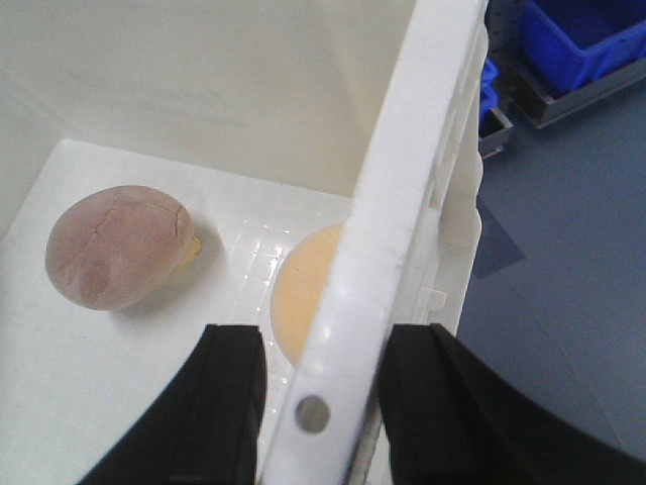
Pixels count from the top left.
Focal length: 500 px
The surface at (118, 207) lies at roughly thirty-two centimetres from the camera.
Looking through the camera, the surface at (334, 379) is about ten centimetres away.
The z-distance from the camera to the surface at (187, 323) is thirty-five centimetres.
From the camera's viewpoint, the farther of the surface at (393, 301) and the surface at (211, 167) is the surface at (211, 167).
